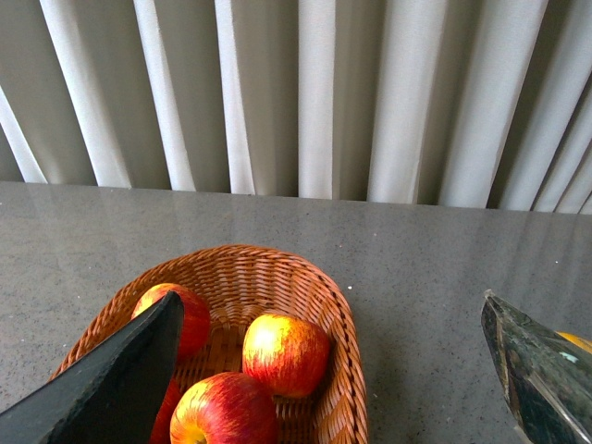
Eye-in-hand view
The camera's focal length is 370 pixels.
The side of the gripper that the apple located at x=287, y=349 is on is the left.
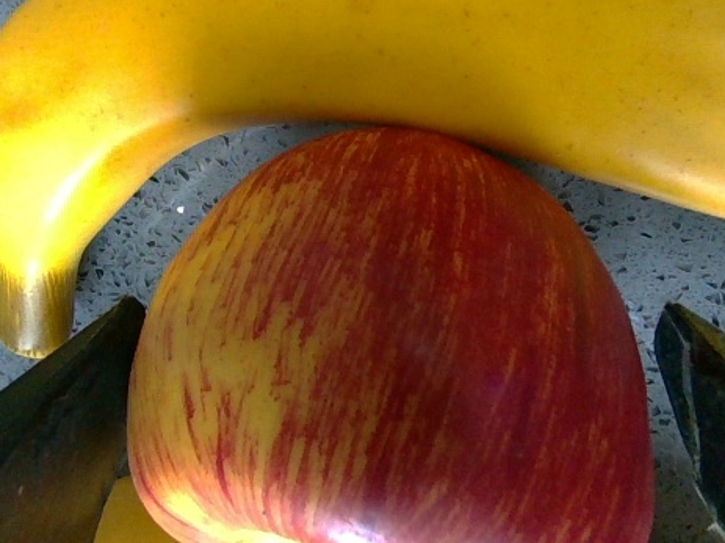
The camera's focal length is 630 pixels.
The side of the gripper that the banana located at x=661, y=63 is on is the right.
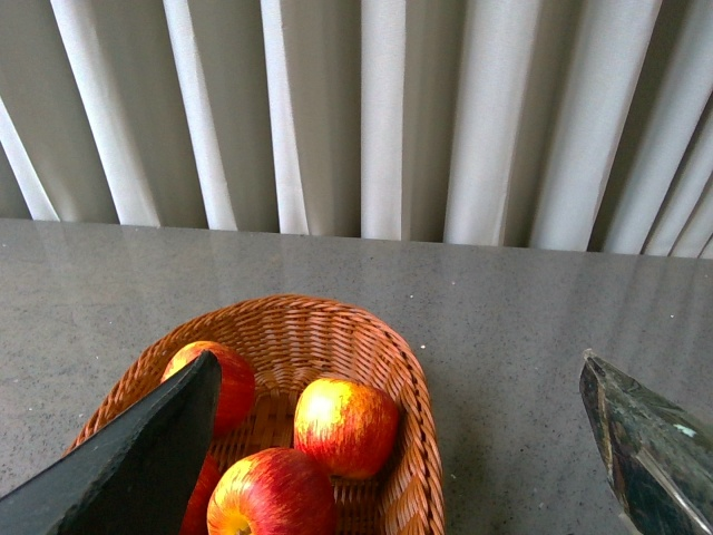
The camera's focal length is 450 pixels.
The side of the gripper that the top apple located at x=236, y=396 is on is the left.
